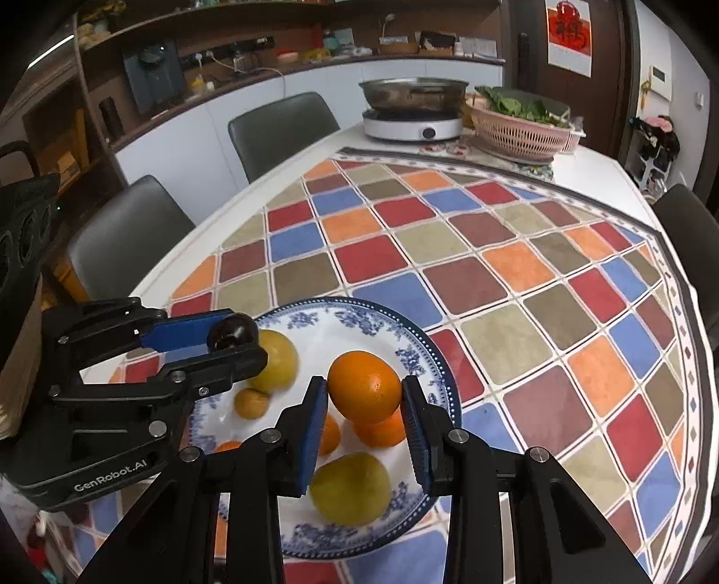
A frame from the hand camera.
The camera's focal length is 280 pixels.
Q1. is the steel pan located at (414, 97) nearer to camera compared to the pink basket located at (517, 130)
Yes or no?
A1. no

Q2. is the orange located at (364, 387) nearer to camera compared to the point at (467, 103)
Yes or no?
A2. yes

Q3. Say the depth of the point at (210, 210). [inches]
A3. ~35.6 in

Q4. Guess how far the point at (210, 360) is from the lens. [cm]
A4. ~10.8 cm

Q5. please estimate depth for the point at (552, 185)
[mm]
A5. ~388 mm

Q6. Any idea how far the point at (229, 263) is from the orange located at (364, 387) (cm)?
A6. ~30.8 cm

